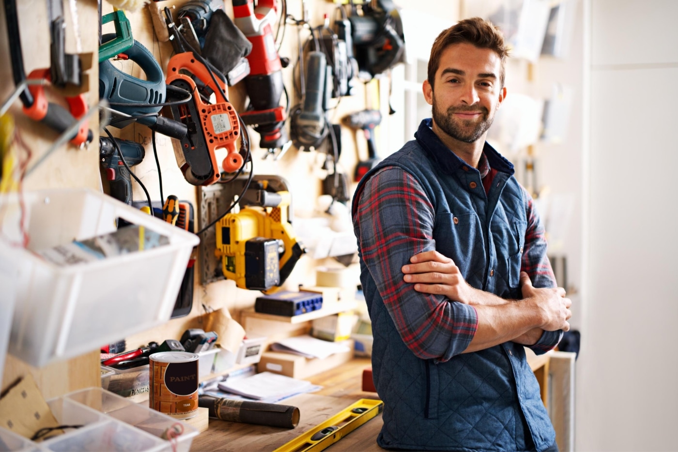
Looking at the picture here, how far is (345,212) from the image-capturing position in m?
2.27

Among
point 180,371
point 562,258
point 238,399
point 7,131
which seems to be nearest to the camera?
point 7,131

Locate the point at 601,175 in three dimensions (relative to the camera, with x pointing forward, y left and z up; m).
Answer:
(4.34, -1.88, 0.36)

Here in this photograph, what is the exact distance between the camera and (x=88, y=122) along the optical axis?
37.8 inches

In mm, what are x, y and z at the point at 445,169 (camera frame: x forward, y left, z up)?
(1525, -268, 143)

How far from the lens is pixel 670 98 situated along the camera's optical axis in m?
4.12

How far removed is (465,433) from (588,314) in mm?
3318

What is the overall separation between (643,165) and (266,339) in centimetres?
329

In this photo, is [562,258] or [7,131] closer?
[7,131]

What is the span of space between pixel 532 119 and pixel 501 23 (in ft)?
2.00

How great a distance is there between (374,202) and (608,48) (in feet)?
11.8

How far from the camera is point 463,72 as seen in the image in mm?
1574

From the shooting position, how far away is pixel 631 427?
4102 millimetres

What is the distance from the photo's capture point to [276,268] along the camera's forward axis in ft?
5.91

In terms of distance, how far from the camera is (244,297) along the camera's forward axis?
6.68ft

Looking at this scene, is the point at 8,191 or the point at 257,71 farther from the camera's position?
the point at 257,71

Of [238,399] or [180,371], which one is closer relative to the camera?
[180,371]

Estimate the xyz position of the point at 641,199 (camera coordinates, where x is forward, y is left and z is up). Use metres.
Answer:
(4.20, -2.09, 0.18)

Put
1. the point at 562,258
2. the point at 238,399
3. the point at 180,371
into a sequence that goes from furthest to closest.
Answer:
the point at 562,258
the point at 238,399
the point at 180,371

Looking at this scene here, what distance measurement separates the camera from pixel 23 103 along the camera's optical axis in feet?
2.82

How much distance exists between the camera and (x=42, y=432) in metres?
0.89

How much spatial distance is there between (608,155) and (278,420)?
141 inches

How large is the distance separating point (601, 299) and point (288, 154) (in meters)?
3.07
